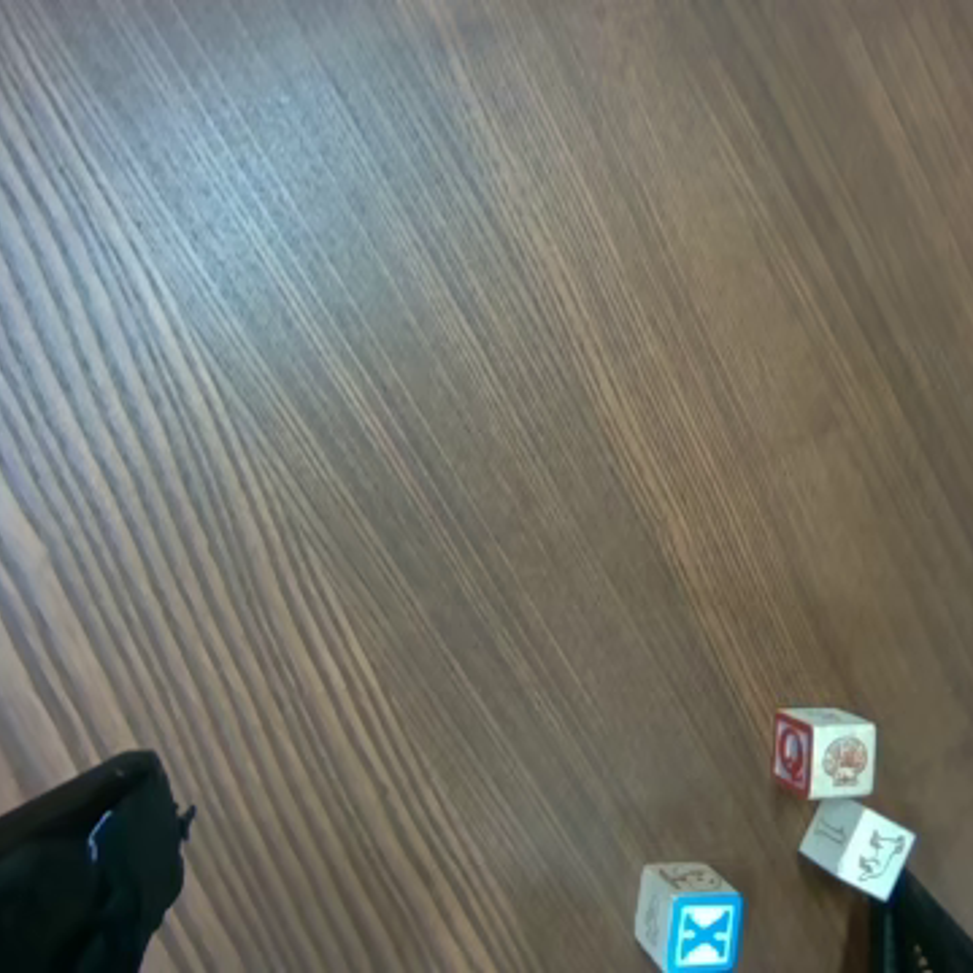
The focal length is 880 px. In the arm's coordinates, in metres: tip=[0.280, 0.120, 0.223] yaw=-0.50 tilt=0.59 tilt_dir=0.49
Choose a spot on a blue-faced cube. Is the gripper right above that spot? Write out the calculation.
Blue-faced cube: pixel (690, 914)
Going straight down, the gripper lands at: (374, 593)
Gap right in the picture ≈ 0.114 m
Gap up in the picture ≈ -0.120 m
Picture right, in the arm's axes = (cos(yaw), sin(yaw)) = (cos(-0.50), sin(-0.50)) = (0.878, -0.479)
Picture up, in the arm's axes = (-sin(yaw), cos(yaw)) = (0.479, 0.878)
Move = gap right · picture right + gap up · picture up = 0.114 · (0.878, -0.479) + (-0.120) · (0.479, 0.878) = (0.043, -0.160) m
Goal = tip + move = (0.280, 0.120) + (0.043, -0.160) = (0.323, -0.040) m
Distance to move = √(0.043² + (-0.160)²) = 0.166 m
Lined up (within 0.02 m)? 0.166 ≥ 0.02, so no
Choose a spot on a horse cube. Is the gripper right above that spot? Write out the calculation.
Horse cube: pixel (858, 841)
Going straight down, the gripper lands at: (374, 593)
Gap right in the picture ≈ 0.189 m
Gap up in the picture ≈ -0.103 m
Picture right, in the arm's axes = (cos(yaw), sin(yaw)) = (cos(-0.50), sin(-0.50)) = (0.878, -0.479)
Picture up, in the arm's axes = (-sin(yaw), cos(yaw)) = (0.479, 0.878)
Move = gap right · picture right + gap up · picture up = 0.189 · (0.878, -0.479) + (-0.103) · (0.479, 0.878) = (0.117, -0.181) m
Goal = tip + move = (0.280, 0.120) + (0.117, -0.181) = (0.397, -0.061) m
Distance to move = √(0.117² + (-0.181)²) = 0.216 m
Lined up (within 0.02 m)? 0.216 ≥ 0.02, so no
